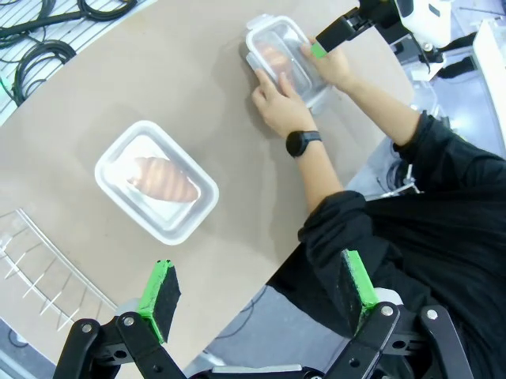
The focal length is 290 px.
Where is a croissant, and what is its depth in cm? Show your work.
Pixel: (159, 179)
Edge pixels: (159, 199), (171, 161)
Apparent size = √((171 - 159)² + (199 - 161)²) = 40 px
True size ≈ 6.6 cm
Distance from the camera = focal length × true size / apparent size = 290 × 6.6 / 40 = 47.9 cm
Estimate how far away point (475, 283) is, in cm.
34.1
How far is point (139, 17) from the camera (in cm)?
45.6
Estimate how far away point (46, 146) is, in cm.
40.6
